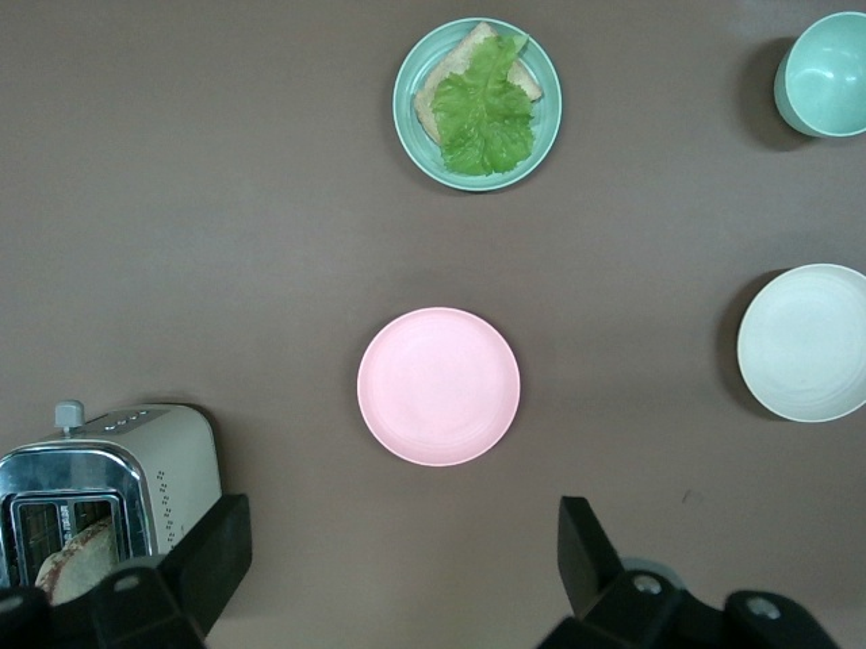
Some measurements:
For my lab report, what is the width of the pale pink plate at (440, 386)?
201 mm
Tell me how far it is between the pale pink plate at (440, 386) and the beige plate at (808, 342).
472 mm
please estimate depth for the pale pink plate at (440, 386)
664 mm
